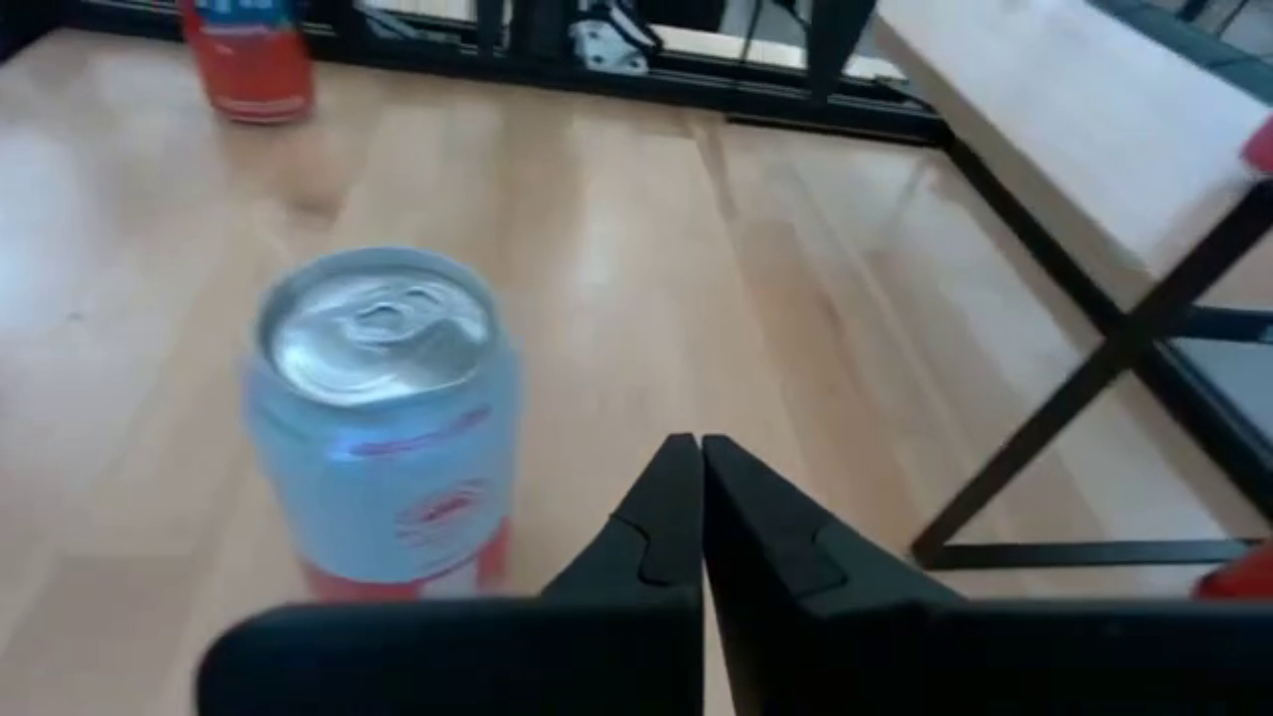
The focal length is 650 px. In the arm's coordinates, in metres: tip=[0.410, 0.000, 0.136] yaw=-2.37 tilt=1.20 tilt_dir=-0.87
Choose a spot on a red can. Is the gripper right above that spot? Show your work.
Red can: at (245, 38)
Going straight down, the gripper lands: below the picture
Gap right in the picture ≈ -0.228 m
Gap up in the picture ≈ 0.331 m
Picture right, in the arm's axes = (cos(yaw), sin(yaw)) = (cos(-2.37), sin(-2.37)) = (-0.717, -0.697)
Picture up, in the arm's axes = (-sin(yaw), cos(yaw)) = (0.697, -0.717)
Move = gap right × picture right + gap up × picture up = -0.228 × (-0.717, -0.697) + 0.331 × (0.697, -0.717) = (0.394, -0.078) m
Target = tip + move = (0.410, 0.000) + (0.394, -0.078) = (0.804, -0.078) m
Length of the move = √(0.394² + (-0.078)²) = 0.402 m
Lined up (within 0.02 m)? 0.402 ≥ 0.02, so no
